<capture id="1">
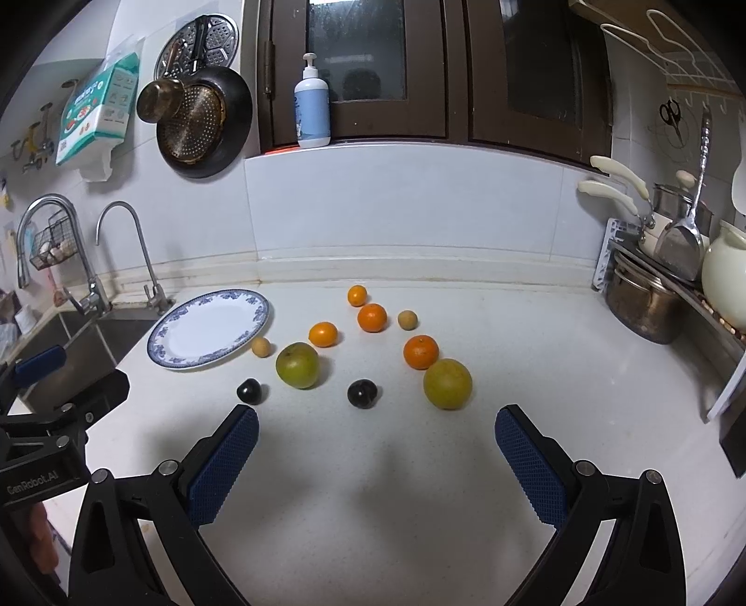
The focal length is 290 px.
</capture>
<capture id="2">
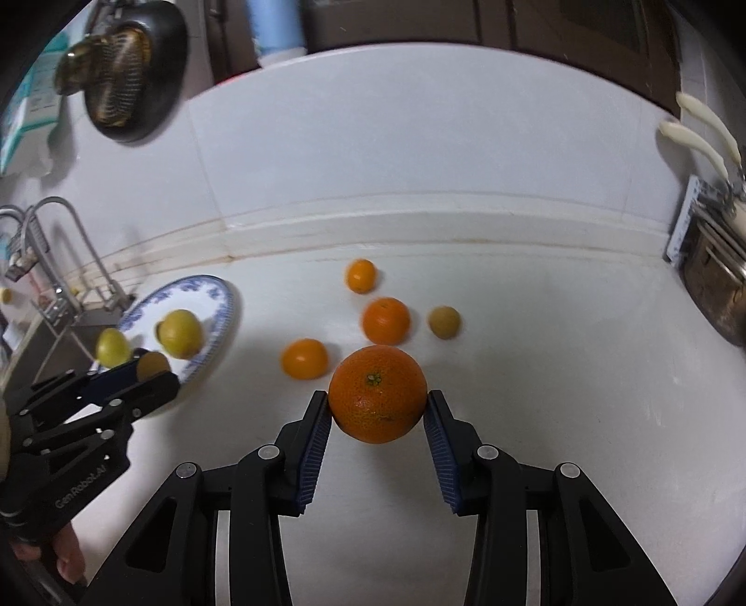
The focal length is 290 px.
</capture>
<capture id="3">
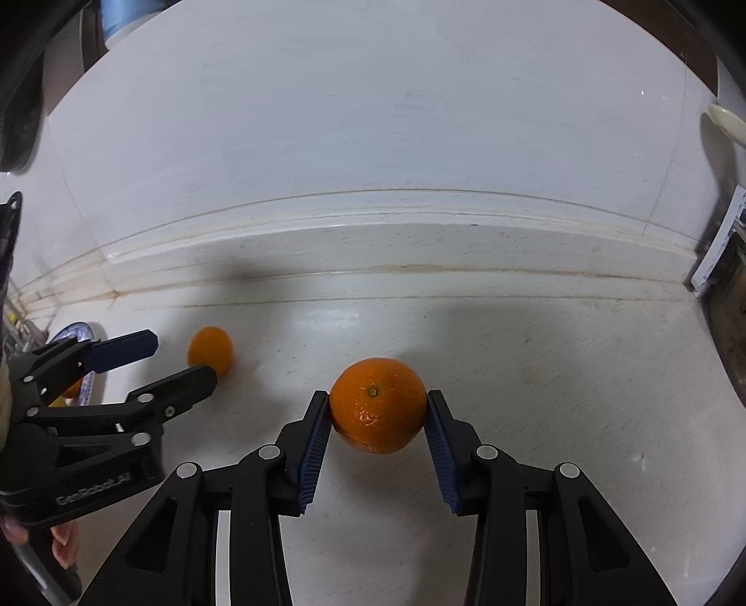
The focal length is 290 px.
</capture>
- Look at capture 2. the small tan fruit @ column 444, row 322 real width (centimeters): 2.9
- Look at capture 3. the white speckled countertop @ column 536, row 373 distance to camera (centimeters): 16.1
